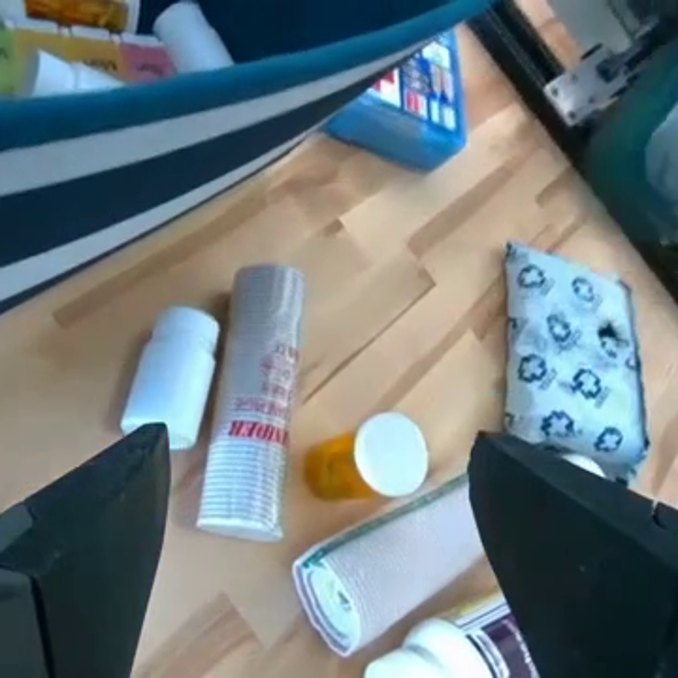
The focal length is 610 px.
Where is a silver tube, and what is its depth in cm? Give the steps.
Pixel: (255, 398)
Edge pixels: (216, 398), (291, 405)
Size in the image = √((291 − 216)² + (405 − 398)²) = 75 px
True size ≈ 4.2 cm
Depth = focal length × true size / size in the image = 610 × 4.2 / 75 = 34.2 cm
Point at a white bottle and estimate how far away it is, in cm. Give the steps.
Pixel: (170, 370)
Edge pixels: (139, 365), (209, 385)
Size in the image = √((209 − 139)² + (385 − 365)²) = 73 px
True size ≈ 4.2 cm
Depth = focal length × true size / size in the image = 610 × 4.2 / 73 = 35.1 cm
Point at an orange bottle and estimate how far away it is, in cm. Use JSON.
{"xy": [371, 452], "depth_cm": 32.6}
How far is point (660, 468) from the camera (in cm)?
53.6
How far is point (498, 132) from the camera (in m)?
0.59
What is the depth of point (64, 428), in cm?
32.2
